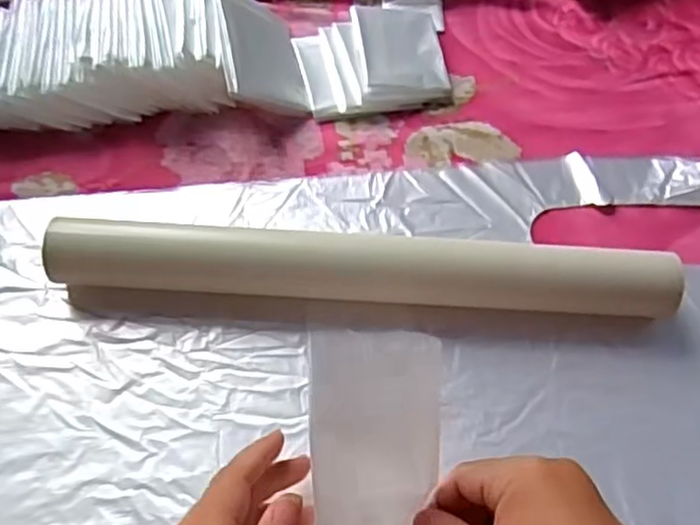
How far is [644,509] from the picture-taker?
13.47 inches

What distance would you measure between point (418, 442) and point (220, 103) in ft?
0.952

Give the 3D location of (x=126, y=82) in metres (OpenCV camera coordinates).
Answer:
(-0.147, -0.119, 0.454)

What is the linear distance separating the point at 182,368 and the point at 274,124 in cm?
19.0

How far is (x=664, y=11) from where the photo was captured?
55.3 centimetres

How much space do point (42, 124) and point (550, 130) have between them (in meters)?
0.352

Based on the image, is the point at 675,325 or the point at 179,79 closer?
the point at 675,325

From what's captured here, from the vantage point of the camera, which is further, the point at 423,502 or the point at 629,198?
the point at 629,198

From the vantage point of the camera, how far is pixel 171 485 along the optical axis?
13.70 inches

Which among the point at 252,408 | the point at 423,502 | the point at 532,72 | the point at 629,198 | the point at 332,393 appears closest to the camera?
the point at 332,393

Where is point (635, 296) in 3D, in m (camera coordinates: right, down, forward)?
(0.163, 0.020, 0.380)

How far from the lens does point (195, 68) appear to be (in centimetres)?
46.0

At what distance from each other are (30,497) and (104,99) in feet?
0.842

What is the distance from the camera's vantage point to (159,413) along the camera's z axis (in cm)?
36.7

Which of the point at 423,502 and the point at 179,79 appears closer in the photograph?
the point at 423,502

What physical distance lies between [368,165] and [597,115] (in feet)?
0.570

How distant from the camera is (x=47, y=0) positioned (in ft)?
1.571

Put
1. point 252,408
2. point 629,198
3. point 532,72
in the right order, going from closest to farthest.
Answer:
point 252,408, point 629,198, point 532,72

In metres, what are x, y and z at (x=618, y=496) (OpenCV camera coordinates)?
(0.141, 0.123, 0.345)

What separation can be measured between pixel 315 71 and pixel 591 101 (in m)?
0.205

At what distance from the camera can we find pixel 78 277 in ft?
1.267

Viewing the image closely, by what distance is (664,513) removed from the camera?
341 millimetres

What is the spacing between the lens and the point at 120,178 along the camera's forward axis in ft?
1.484
